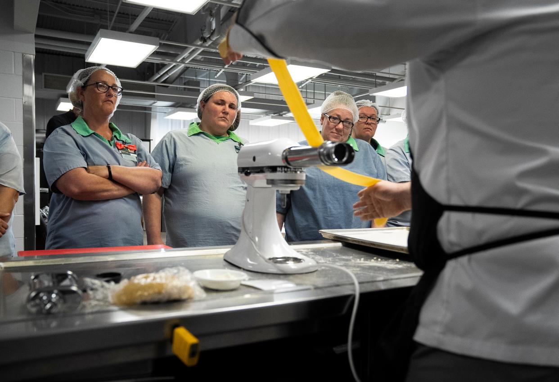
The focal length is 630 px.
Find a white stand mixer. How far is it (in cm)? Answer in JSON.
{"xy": [261, 200], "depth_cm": 175.5}
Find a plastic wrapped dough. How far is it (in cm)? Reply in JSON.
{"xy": [155, 287], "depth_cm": 130.8}
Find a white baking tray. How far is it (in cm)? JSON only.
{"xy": [373, 238], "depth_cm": 208.2}
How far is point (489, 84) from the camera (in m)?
1.216
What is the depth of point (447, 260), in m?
1.249
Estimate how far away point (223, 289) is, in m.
1.432
